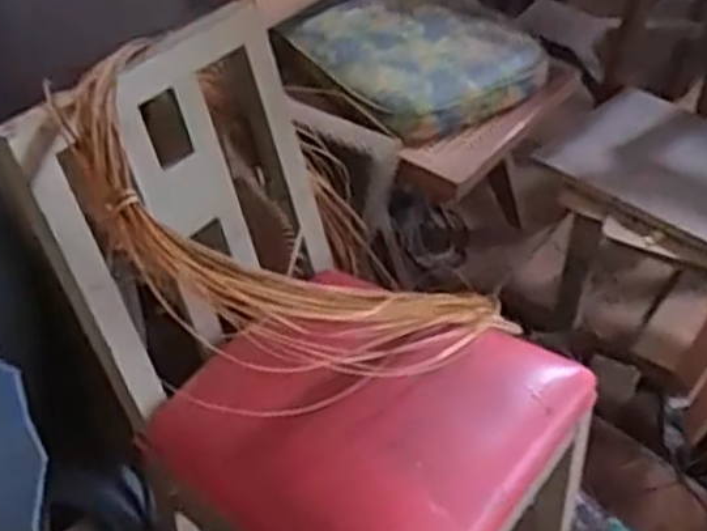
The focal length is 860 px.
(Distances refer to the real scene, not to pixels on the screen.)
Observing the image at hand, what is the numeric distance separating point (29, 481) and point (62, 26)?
804 mm

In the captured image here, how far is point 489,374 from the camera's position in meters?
1.153

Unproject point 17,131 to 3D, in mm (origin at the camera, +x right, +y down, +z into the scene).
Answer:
(-367, -147, 947)

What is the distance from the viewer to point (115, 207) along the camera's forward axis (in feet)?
3.008

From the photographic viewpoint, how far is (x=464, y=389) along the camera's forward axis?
1.130m

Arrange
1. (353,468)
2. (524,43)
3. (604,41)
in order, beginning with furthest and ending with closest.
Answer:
(604,41), (524,43), (353,468)

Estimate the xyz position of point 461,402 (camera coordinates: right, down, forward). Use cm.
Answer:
(14.1, 17.7, 111.6)

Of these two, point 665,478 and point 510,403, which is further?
point 665,478

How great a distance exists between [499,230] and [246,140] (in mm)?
915

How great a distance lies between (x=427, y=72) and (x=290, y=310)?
0.693 m

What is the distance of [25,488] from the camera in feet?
3.631

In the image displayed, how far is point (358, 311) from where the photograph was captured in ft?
3.533

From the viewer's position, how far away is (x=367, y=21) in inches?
64.09

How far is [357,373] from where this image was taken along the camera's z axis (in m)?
1.059

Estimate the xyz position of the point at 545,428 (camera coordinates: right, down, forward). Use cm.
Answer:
(25.0, 21.2, 112.1)

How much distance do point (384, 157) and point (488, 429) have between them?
525mm

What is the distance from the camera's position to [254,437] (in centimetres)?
113.1

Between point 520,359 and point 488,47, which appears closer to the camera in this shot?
point 520,359

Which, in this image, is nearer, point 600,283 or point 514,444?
point 514,444

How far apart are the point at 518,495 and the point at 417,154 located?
0.603m

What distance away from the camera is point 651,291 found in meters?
1.839

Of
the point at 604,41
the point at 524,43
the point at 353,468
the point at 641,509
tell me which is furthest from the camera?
the point at 604,41

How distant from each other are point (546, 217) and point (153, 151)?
3.588 feet
